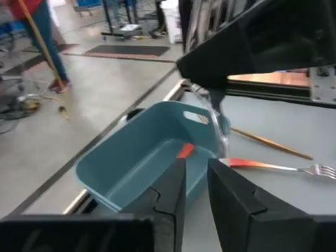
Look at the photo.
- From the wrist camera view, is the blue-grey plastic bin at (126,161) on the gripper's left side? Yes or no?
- Yes.
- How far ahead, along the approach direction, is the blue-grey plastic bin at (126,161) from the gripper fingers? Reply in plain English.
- Along the tool axis, the blue-grey plastic bin at (126,161) sits beyond the tool tip by 22.1cm.
